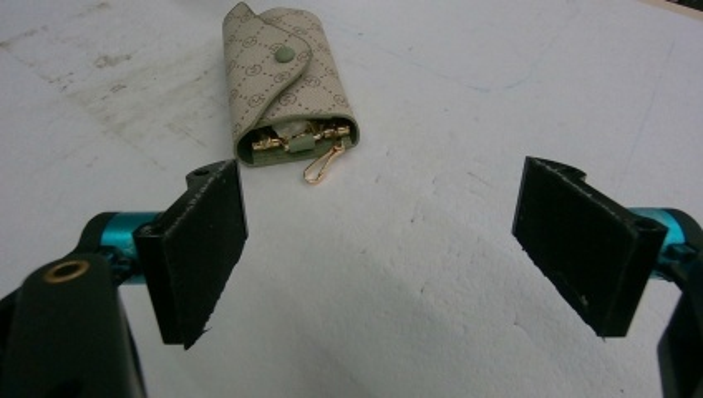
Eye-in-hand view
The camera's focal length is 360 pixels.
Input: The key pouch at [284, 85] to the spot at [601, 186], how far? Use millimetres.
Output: 167
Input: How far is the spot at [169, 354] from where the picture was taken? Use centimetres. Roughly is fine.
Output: 13
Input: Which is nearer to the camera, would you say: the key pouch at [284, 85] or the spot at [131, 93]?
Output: key pouch at [284, 85]
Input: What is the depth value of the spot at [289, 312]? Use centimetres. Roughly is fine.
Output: 14
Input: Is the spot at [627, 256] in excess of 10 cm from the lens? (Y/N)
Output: N.
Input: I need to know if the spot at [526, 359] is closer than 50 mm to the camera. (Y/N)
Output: N.
